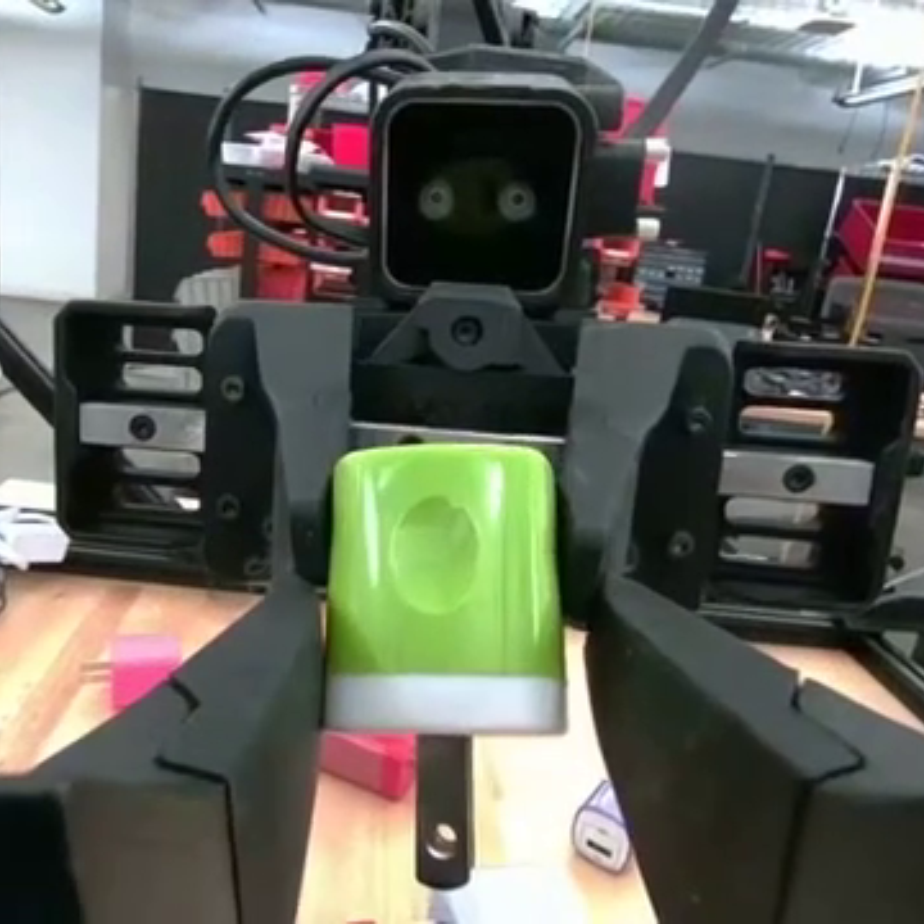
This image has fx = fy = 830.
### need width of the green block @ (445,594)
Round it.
That'd be about 3 centimeters.

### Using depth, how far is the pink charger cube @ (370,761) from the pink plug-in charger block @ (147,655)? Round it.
Roughly 14 centimeters in a straight line.

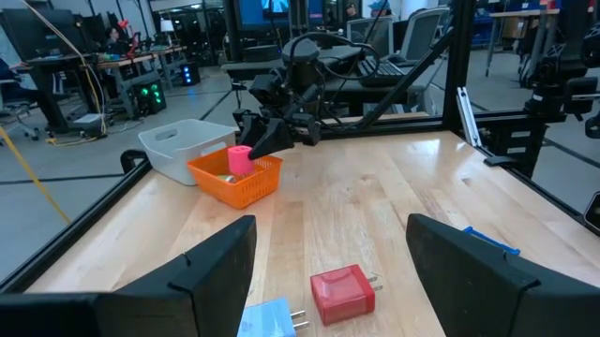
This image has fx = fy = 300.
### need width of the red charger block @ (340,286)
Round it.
That'd be about 6 centimeters.

